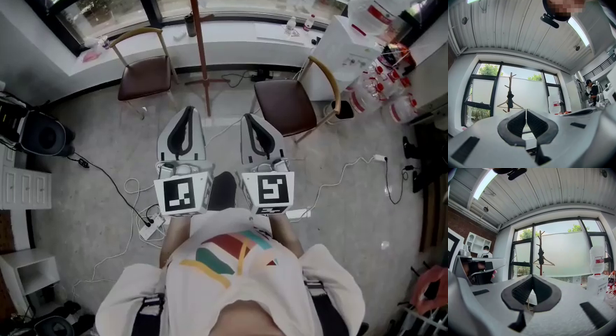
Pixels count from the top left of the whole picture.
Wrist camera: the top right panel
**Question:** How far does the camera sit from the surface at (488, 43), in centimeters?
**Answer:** 95.7

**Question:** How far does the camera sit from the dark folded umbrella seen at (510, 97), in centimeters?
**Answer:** 62.0

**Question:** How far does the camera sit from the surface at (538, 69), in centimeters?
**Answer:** 207.7

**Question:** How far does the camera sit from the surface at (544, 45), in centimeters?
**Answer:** 140.5

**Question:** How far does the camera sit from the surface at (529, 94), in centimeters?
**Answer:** 149.4

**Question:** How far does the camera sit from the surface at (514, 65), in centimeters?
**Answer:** 166.5

